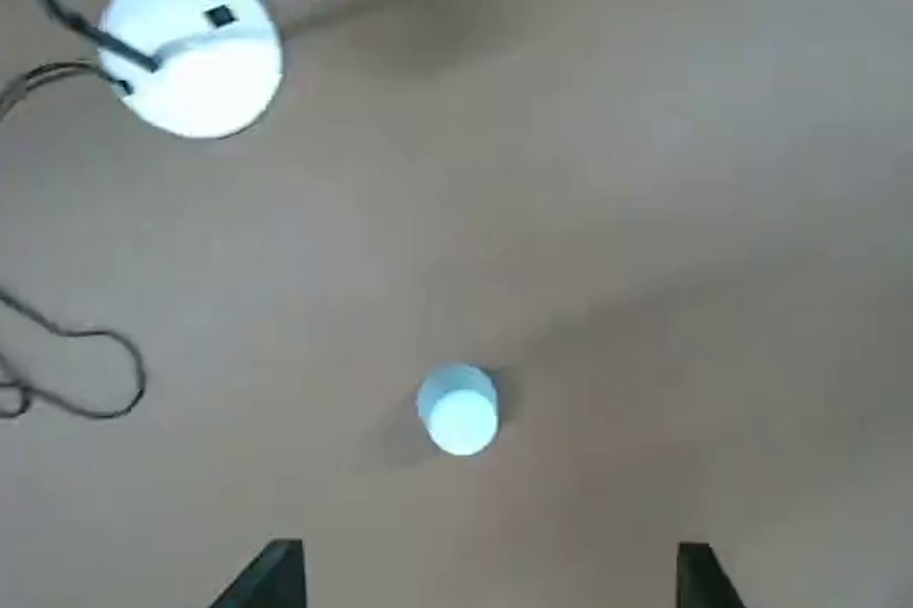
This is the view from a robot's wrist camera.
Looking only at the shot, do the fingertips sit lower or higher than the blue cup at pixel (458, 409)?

lower

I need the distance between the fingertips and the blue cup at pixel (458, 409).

38.2 centimeters

